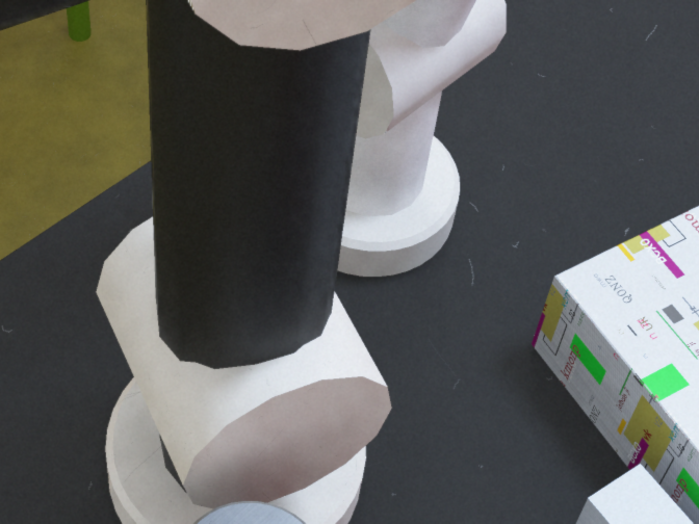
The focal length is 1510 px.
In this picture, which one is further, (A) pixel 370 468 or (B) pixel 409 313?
(B) pixel 409 313

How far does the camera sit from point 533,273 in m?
0.951

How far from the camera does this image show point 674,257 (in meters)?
0.874

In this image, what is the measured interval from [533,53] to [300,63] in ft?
1.843

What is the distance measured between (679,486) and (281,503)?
0.721ft

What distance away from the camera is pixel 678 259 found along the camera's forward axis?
2.866 ft

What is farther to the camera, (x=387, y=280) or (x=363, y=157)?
(x=387, y=280)

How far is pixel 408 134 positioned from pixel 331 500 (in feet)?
0.700

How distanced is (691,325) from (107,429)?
1.082 feet

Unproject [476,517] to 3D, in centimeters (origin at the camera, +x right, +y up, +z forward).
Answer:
(7.2, -14.4, 84.9)

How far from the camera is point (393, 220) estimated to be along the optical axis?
3.023ft

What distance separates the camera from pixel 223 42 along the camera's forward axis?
51.3 cm

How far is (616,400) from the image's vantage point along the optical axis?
2.806 ft

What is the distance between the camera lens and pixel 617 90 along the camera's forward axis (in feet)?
3.438

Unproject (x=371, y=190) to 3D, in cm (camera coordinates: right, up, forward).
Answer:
(1.3, 4.3, 90.1)

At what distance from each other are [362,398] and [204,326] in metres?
0.094

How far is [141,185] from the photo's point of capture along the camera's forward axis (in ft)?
3.166

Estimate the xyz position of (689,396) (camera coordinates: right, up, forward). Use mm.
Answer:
(184, -73, 820)

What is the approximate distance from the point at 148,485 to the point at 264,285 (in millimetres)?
217

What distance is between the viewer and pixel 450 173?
0.947 metres
